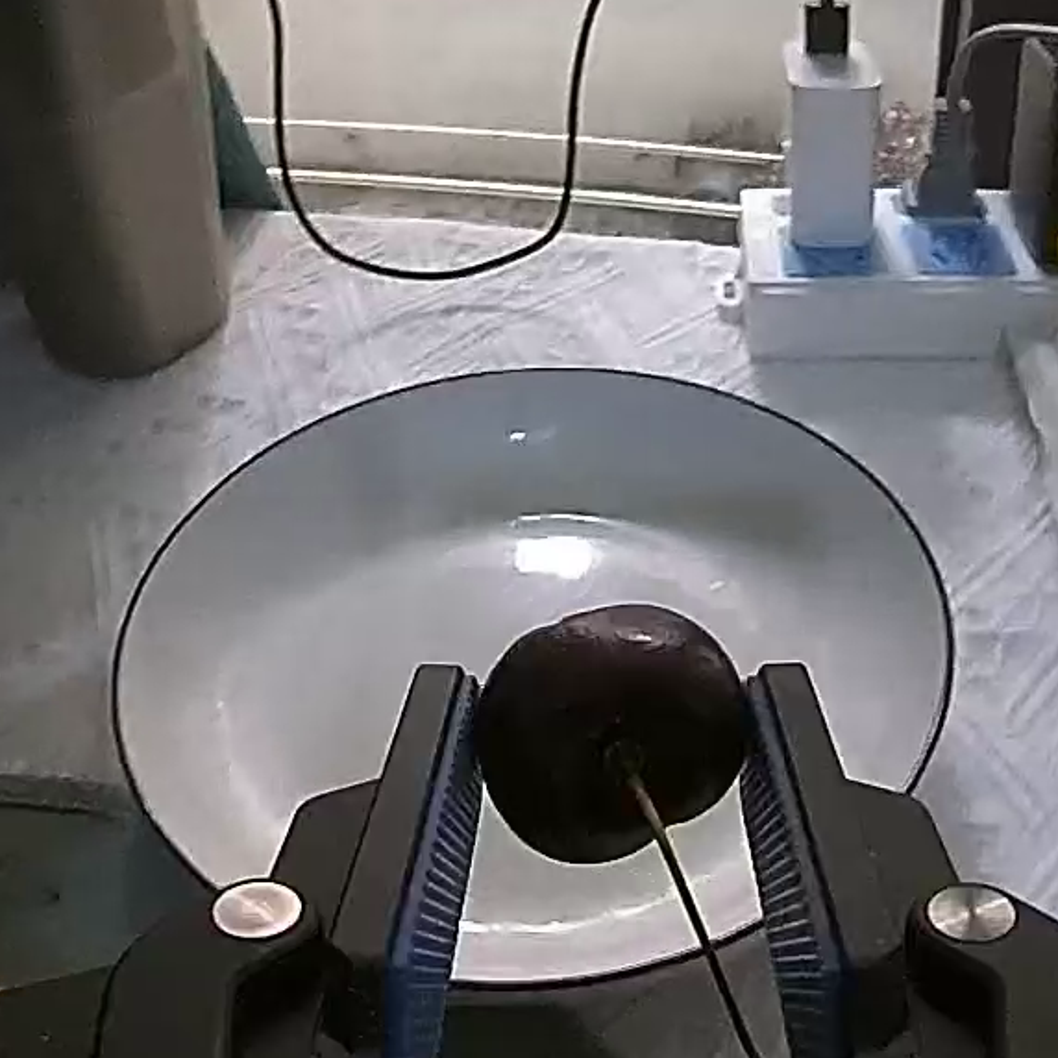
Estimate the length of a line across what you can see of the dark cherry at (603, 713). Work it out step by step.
Physical span ≈ 2.4 cm
Endpoints: (557, 621), (662, 830)
Span in pixels = √((662 - 557)² + (830 - 621)²) = 234 px
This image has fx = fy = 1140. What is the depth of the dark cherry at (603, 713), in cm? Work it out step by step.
Depth = focal length · physical span / span in pixels = 1140 · 2.4 / 234 = 11.7 cm
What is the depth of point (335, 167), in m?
2.008
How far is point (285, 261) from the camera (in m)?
0.421
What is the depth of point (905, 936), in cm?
7.7
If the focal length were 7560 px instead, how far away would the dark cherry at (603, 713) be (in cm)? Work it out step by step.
Depth = focal length · physical span / span in pixels = 7560 · 2.4 / 234 = 77.5 cm
